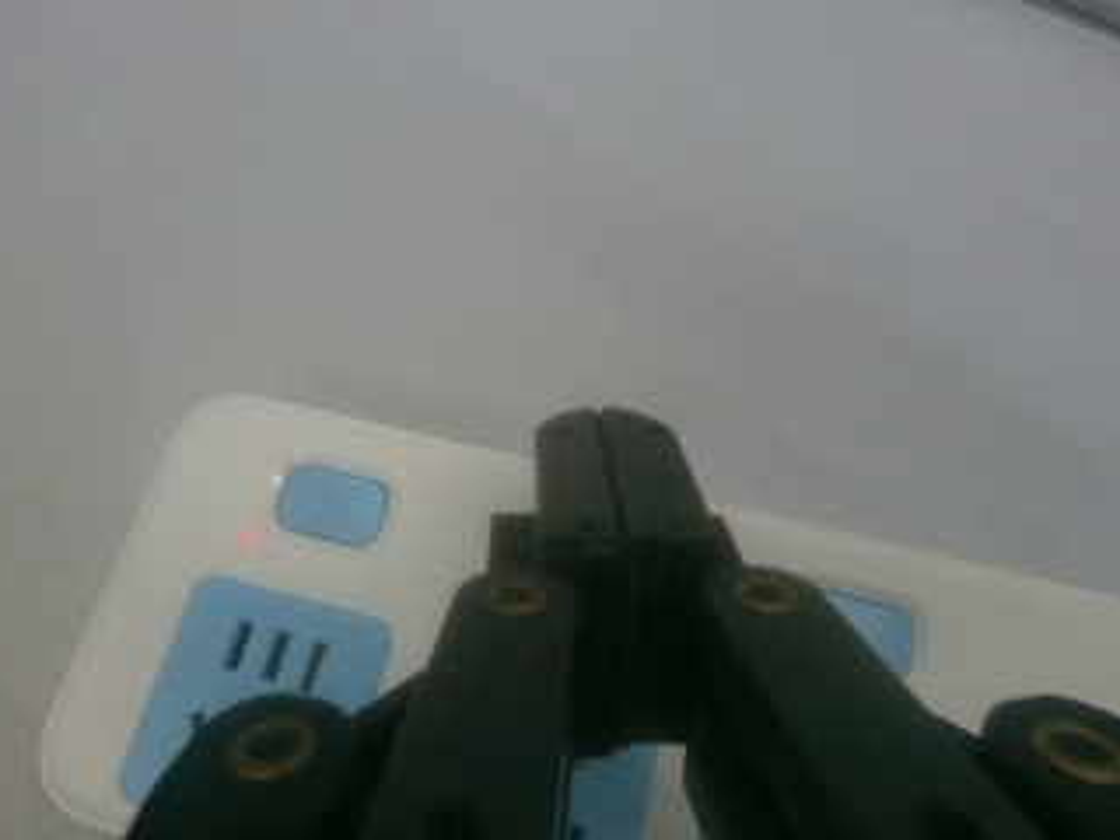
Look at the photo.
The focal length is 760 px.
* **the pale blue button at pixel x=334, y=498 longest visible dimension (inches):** 0.7
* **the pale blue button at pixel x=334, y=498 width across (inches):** 0.4
